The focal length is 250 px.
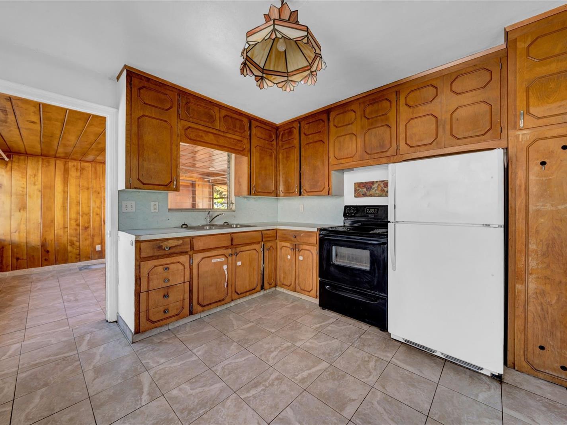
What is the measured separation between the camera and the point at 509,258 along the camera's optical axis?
1784 mm

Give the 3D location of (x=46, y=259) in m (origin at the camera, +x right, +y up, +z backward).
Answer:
(-4.41, -0.87, -4.70)

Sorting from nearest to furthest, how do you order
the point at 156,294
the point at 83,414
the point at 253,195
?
1. the point at 83,414
2. the point at 156,294
3. the point at 253,195

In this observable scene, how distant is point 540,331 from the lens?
165 centimetres

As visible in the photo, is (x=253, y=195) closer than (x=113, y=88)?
No

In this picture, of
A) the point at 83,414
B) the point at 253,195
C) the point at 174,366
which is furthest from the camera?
the point at 253,195

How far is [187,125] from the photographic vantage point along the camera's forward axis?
8.88 ft

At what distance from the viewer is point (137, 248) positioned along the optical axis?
6.93ft

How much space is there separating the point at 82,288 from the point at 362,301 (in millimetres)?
3938

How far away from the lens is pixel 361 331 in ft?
7.60

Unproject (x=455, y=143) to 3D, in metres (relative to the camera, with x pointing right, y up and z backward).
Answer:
(1.49, 0.60, -2.15)

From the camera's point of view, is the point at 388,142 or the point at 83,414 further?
the point at 388,142

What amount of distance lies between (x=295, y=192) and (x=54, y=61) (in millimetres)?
2683

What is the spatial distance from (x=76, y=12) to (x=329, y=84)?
2.01m

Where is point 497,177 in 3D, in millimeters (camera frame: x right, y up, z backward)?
(1435, 236, -1652)

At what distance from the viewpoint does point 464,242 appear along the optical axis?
177cm

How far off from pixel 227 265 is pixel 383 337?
1.69 meters

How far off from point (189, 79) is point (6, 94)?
1484 mm

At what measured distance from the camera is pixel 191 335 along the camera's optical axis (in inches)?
88.8

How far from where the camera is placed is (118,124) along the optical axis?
2.49 meters

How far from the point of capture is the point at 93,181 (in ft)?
17.3

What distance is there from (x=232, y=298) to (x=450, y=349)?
6.81ft

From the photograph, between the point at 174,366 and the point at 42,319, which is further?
the point at 42,319
